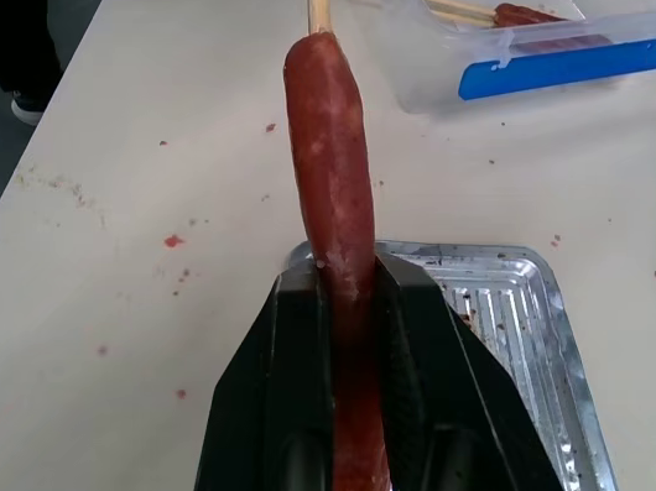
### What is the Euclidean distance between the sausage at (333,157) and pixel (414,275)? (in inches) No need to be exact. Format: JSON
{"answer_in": 1}

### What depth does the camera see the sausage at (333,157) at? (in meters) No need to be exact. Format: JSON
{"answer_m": 0.09}

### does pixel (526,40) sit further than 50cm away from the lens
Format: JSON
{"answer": false}

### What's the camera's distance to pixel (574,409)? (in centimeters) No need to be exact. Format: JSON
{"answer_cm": 22}

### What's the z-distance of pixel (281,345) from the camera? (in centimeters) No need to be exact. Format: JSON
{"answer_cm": 7}

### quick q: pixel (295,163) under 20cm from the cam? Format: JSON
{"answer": true}

